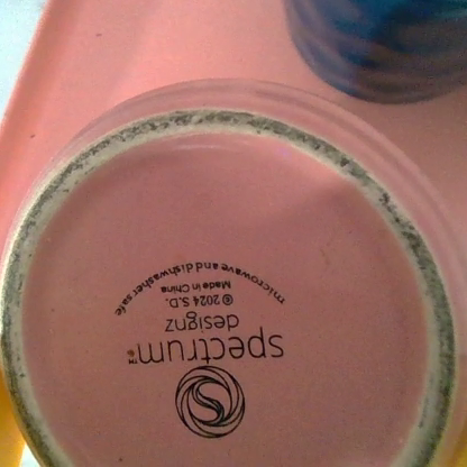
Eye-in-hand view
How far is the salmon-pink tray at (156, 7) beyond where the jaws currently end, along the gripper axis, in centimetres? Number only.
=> 13.9
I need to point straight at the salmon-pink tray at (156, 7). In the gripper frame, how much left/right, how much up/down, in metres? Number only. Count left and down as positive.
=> [0.030, -0.069]
